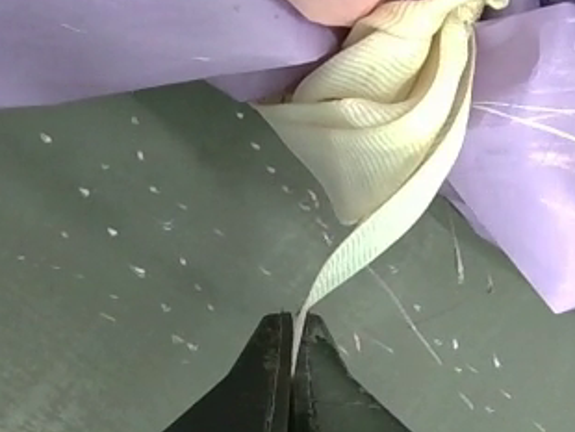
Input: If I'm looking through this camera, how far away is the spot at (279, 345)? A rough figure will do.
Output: about 12 cm
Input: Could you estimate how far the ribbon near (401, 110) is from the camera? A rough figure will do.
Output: about 11 cm
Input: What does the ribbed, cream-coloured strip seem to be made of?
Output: Fabric
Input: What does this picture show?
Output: A dark gripper holds the end of a cream ribbon tied to something wrapped in purple material, above a scuffed grey-green surface.
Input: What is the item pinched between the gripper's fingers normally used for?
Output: Tying or decorating gifts and bouquets
